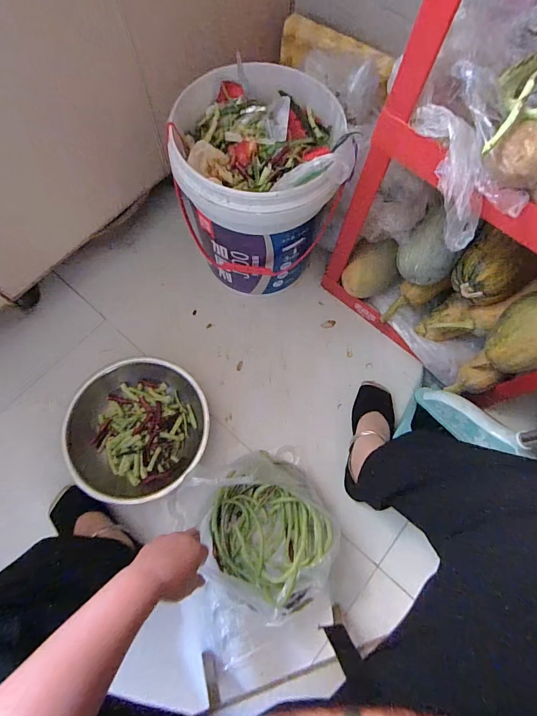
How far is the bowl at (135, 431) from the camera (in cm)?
72.5
